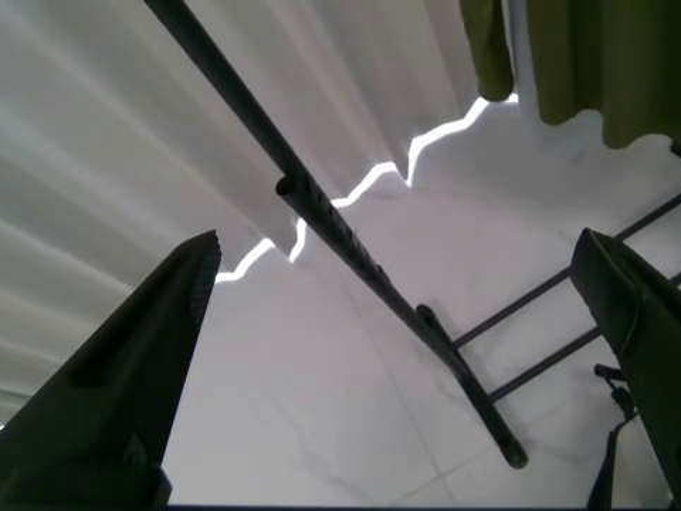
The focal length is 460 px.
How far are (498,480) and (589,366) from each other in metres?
0.289

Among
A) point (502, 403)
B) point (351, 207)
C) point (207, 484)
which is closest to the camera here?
point (502, 403)

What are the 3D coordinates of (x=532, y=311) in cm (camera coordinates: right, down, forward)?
(42.5, 12.3, 99.6)

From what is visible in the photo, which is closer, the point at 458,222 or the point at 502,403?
the point at 502,403

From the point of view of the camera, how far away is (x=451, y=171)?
1.261 m

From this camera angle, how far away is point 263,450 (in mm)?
1119

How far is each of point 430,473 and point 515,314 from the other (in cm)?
38.5

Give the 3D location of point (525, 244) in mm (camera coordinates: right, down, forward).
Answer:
(443, -26, 1079)

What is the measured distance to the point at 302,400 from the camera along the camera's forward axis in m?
1.139

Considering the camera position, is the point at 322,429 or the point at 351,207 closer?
the point at 322,429

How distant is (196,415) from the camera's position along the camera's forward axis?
1.242 m

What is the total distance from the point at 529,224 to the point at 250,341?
2.601 feet

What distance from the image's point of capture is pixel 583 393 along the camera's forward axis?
2.896 ft

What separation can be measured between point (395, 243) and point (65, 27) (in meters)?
0.836

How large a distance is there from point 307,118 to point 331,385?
65.4 cm

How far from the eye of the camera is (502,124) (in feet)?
4.124

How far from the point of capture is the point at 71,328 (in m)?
1.252

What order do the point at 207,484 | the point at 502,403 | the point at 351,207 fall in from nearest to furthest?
the point at 502,403, the point at 207,484, the point at 351,207

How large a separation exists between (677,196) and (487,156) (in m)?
0.451

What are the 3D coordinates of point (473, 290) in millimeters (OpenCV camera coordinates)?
(317, 82, 1083)

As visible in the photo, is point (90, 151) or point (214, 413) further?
point (214, 413)

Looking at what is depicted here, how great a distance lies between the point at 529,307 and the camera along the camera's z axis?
1004 mm

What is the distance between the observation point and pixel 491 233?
1130 mm
